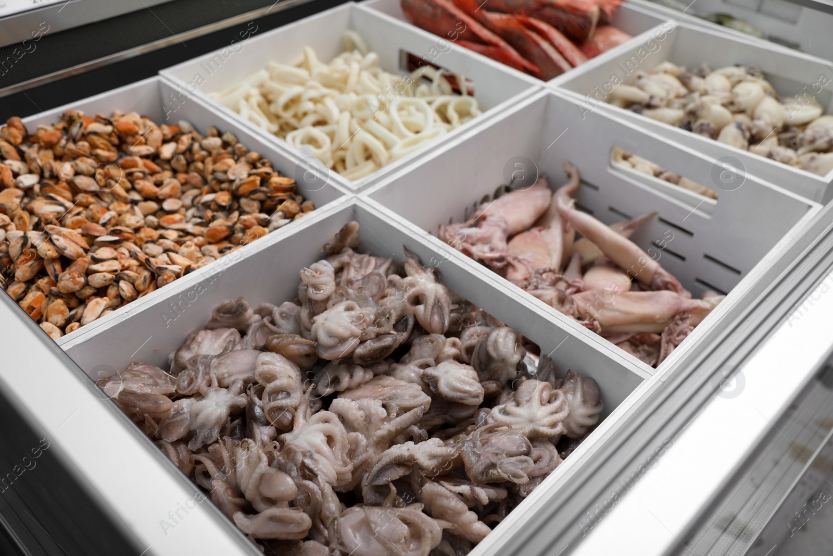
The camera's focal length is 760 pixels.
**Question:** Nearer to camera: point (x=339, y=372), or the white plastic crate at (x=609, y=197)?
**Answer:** point (x=339, y=372)

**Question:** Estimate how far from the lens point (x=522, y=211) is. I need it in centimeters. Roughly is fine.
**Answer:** 71

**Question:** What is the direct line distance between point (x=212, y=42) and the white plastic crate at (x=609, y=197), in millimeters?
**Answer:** 440

